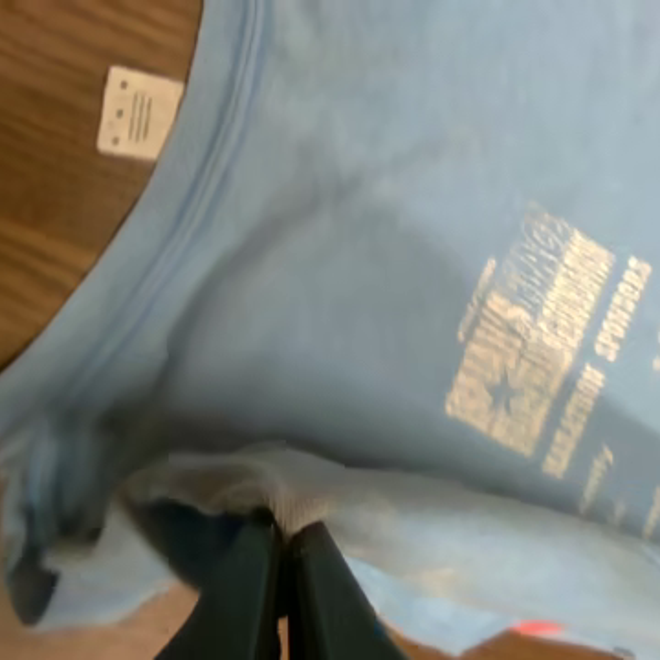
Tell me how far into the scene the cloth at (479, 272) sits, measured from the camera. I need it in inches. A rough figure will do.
Somewhere near 9 in.
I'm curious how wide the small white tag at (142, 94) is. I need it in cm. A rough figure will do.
Best guess: 2 cm.
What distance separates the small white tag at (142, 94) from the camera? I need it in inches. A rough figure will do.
Depth: 7 in.
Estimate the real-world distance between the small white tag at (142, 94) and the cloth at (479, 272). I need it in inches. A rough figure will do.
About 5 in, straight-line.
